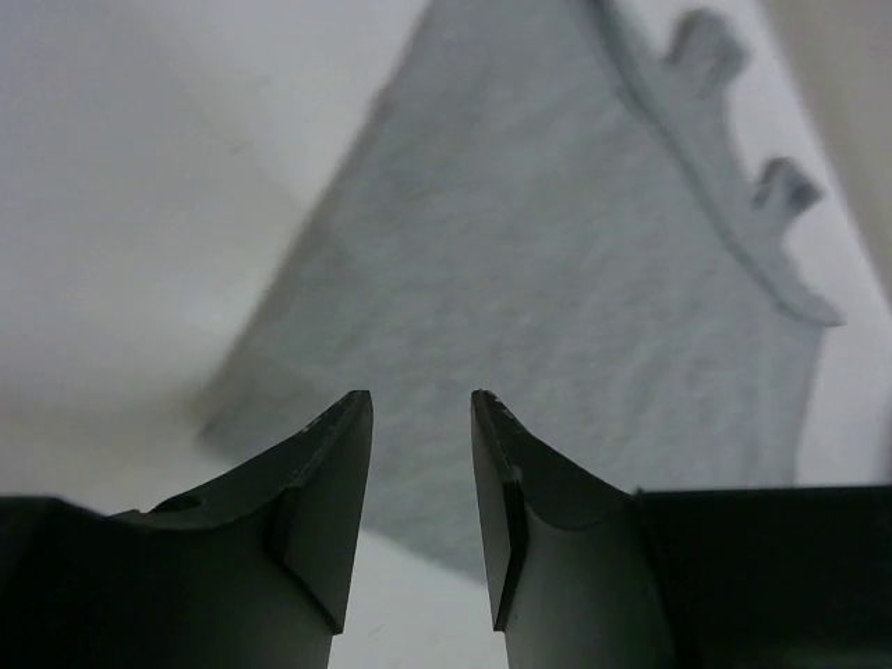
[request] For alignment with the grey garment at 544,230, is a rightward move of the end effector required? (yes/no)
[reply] Yes
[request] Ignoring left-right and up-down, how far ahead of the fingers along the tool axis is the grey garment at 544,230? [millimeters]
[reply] 128
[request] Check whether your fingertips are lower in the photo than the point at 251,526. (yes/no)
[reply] No
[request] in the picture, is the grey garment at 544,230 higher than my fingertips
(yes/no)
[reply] Yes
